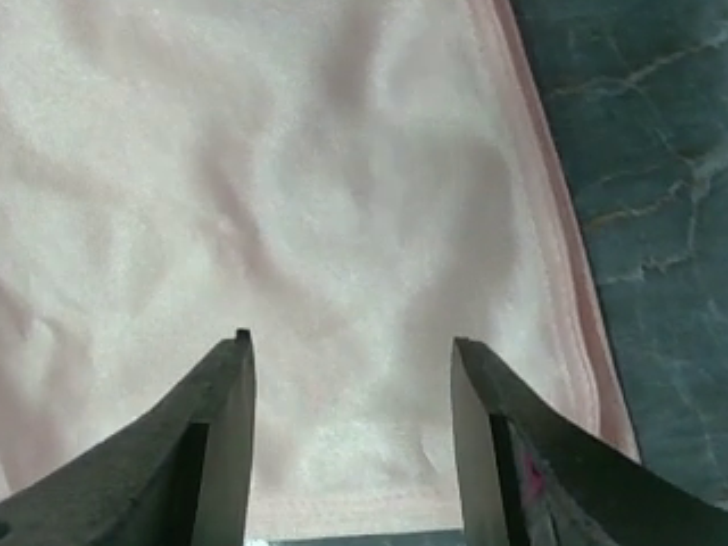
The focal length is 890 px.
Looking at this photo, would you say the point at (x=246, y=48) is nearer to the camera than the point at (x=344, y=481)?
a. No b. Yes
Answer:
b
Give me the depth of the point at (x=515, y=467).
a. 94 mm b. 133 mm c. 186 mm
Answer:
a
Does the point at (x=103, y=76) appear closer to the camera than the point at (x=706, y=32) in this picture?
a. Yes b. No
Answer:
b
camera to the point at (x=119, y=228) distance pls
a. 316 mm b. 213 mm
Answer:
b
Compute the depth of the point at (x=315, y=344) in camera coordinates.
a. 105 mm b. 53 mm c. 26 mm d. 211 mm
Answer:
d
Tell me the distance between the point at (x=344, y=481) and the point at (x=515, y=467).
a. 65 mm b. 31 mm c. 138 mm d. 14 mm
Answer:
c
